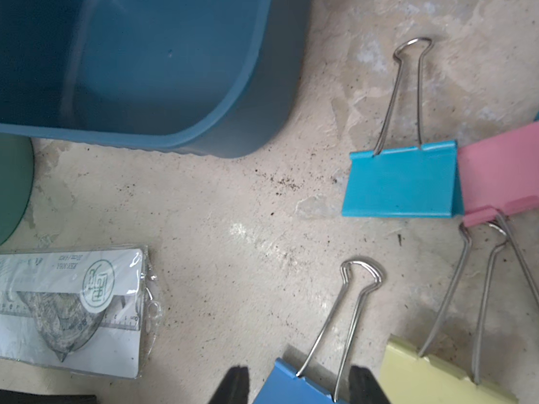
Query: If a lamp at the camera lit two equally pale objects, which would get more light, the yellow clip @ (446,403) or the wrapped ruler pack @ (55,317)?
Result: the yellow clip
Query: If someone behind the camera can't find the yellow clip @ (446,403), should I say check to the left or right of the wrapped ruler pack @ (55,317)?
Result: right
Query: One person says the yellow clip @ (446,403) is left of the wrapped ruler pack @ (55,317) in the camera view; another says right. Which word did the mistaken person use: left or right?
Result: left
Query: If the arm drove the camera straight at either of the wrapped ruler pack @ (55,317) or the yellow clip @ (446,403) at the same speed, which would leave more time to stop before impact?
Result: the wrapped ruler pack
